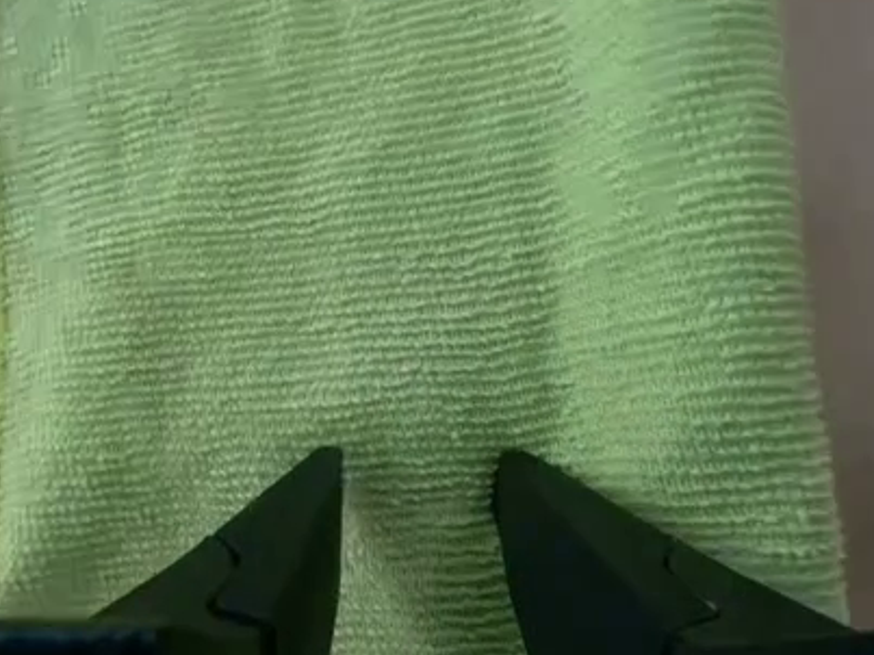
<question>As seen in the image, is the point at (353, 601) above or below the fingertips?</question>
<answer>below</answer>
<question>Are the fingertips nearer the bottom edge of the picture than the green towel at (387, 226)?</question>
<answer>yes</answer>
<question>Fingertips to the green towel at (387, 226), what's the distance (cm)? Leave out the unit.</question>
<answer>4.1</answer>
